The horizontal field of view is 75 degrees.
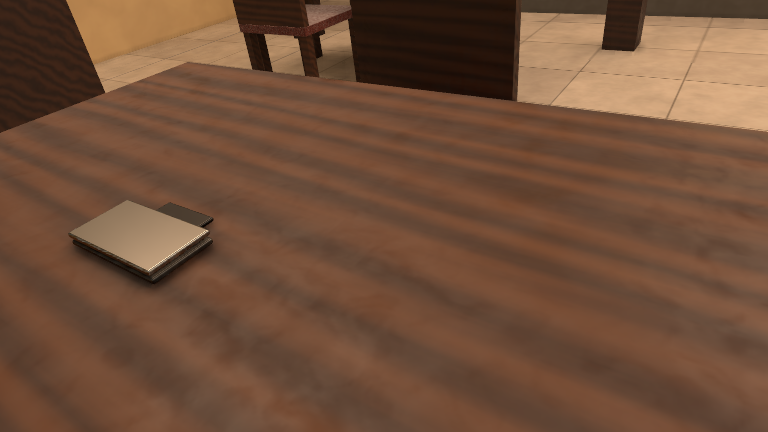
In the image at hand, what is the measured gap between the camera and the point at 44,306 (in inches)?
13.71

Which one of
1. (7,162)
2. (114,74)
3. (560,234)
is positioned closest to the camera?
(560,234)

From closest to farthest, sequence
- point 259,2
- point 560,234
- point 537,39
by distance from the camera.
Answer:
point 560,234
point 259,2
point 537,39

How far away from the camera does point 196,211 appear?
1.428 feet

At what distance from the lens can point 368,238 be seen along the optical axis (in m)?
0.375

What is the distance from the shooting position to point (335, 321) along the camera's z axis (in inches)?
12.08

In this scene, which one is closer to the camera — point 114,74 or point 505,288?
point 505,288

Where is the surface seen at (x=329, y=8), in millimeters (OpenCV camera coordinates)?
(-283, -1077, 2603)

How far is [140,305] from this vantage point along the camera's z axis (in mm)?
339

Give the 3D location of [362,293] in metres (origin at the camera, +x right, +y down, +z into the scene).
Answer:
(-0.014, 0.050, 0.325)

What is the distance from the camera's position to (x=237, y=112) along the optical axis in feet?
2.063

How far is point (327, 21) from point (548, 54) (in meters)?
1.409

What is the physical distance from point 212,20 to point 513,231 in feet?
16.817

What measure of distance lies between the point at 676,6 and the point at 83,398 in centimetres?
406.6

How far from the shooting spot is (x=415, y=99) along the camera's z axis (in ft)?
1.977

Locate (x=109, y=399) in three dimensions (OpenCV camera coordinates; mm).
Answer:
(-151, 101, 275)

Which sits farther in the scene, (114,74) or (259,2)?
(114,74)

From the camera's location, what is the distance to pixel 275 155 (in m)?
0.513

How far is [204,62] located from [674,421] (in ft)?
12.999

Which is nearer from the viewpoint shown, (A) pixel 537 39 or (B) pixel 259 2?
(B) pixel 259 2

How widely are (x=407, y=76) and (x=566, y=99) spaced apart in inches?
55.45

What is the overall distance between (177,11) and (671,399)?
5065 mm

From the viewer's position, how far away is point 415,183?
0.436m
